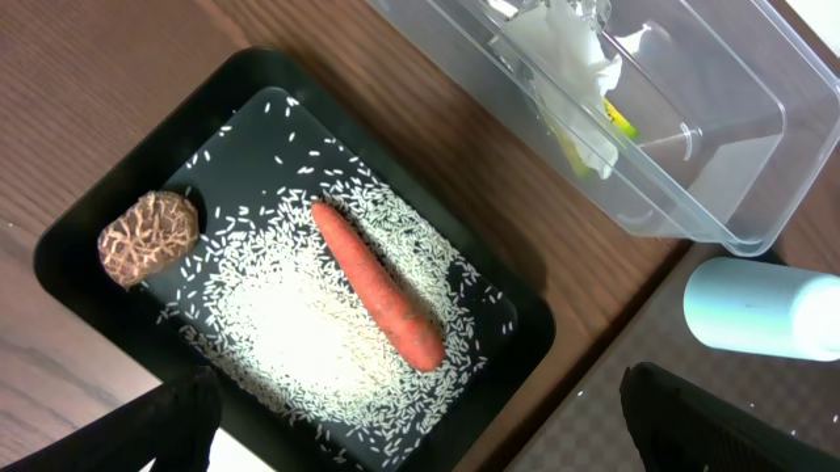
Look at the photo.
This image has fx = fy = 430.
How much does the wrist need to advance for the fingertips to be even with the black tray at pixel 118,310, in centimetres?
14.7 cm.
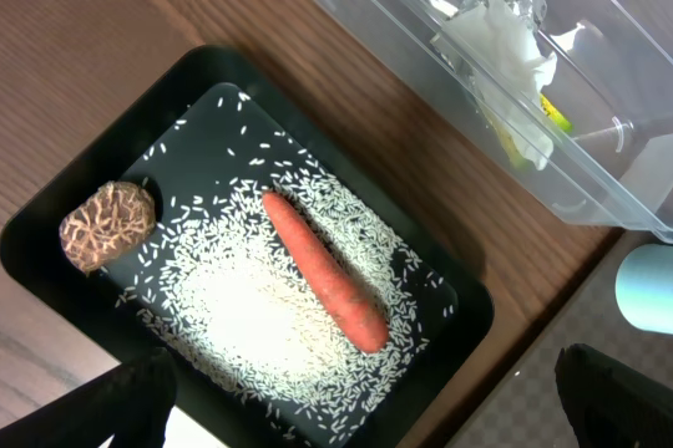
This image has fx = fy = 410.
How much does the wrist need to advance for the fingertips to be even with the black tray at pixel 79,296, in centimetres?
14.6 cm.
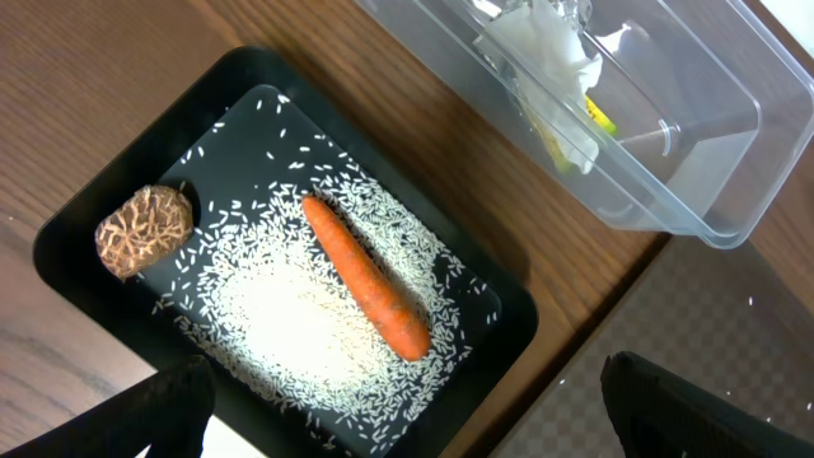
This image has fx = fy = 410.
How much does the wrist need to advance for the fingertips to be even with the carrot at pixel 386,307, in centimetres?
15.6 cm.
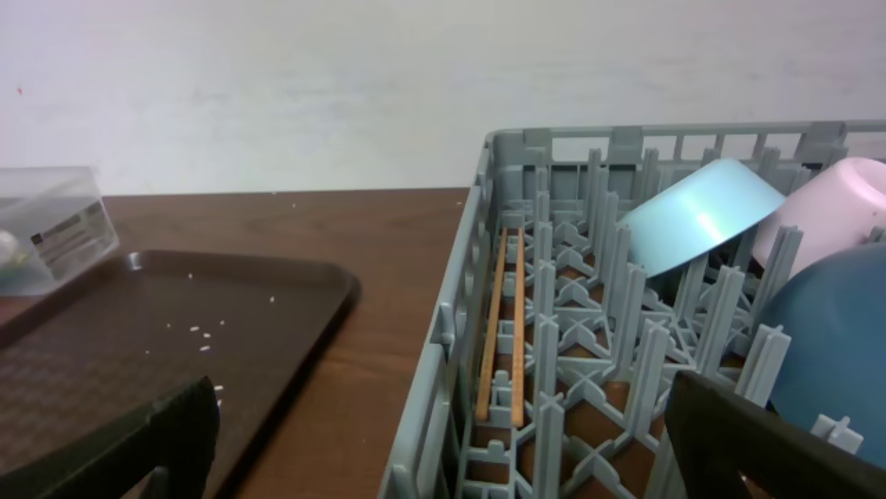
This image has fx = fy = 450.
How much does the wrist need to advance for the fingertips to be even with the light-blue cup at pixel 721,200, in centimetres?
21.9 cm.
